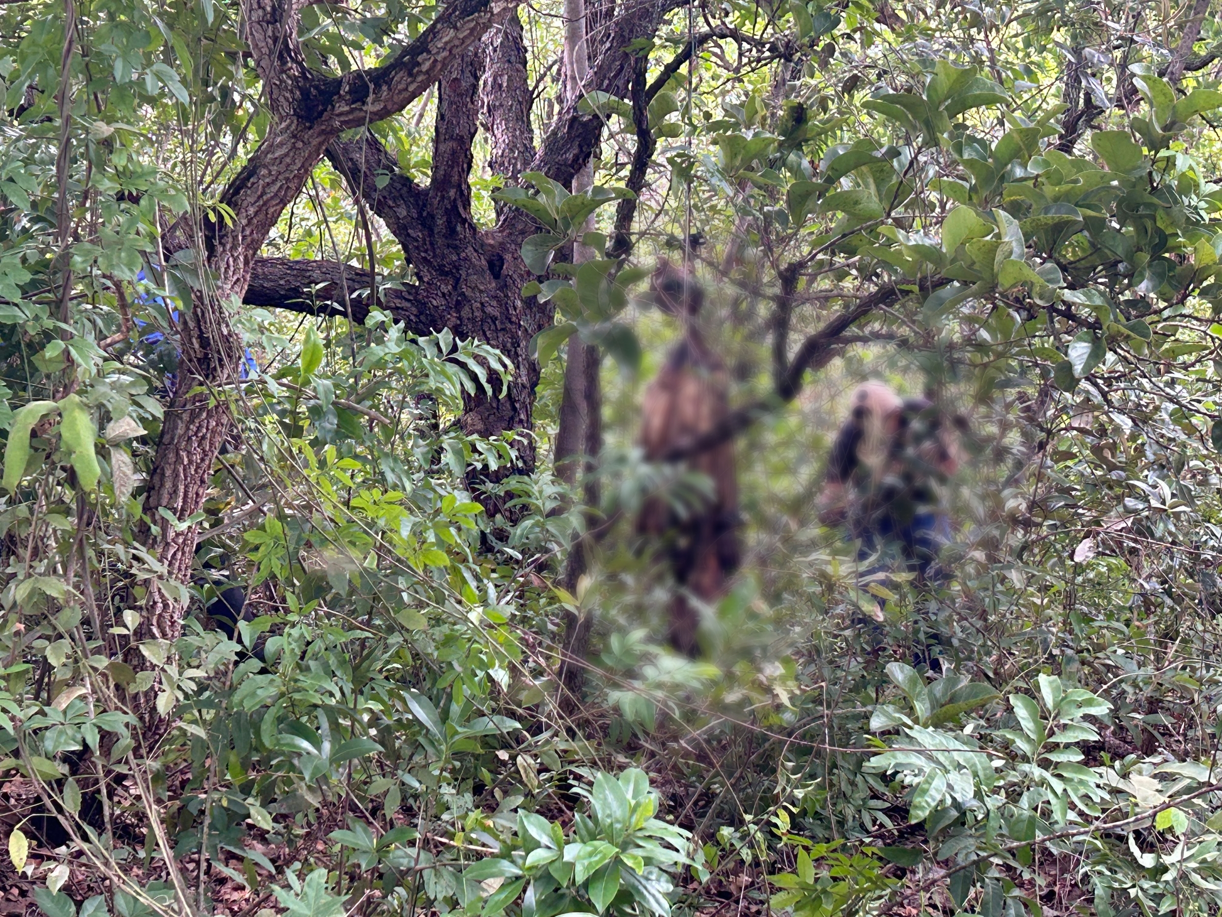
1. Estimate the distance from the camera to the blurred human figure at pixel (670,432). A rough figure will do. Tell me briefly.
4.8 m or so.
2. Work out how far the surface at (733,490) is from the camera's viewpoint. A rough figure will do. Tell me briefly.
Looks like 4.9 m.
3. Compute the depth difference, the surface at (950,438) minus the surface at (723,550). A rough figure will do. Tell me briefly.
Looks like 0.8 m.
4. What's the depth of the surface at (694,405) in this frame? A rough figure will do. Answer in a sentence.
The depth is 4.9 m.
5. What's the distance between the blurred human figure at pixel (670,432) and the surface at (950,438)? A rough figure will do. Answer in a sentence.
The distance is about 1.7 m.
